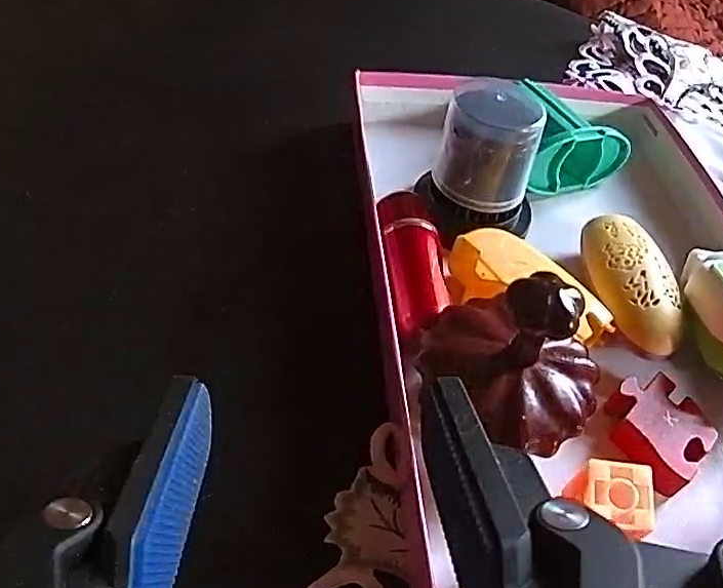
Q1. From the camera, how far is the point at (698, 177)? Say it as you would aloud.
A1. Thirty-one centimetres

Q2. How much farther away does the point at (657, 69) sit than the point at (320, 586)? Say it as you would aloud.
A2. Twenty-four centimetres

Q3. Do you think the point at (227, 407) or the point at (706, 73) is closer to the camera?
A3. The point at (227, 407)

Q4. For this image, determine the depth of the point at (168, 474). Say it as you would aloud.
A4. Nine centimetres

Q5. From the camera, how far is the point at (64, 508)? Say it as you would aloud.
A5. Eight centimetres

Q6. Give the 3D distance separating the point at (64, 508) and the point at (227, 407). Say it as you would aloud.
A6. Fifteen centimetres

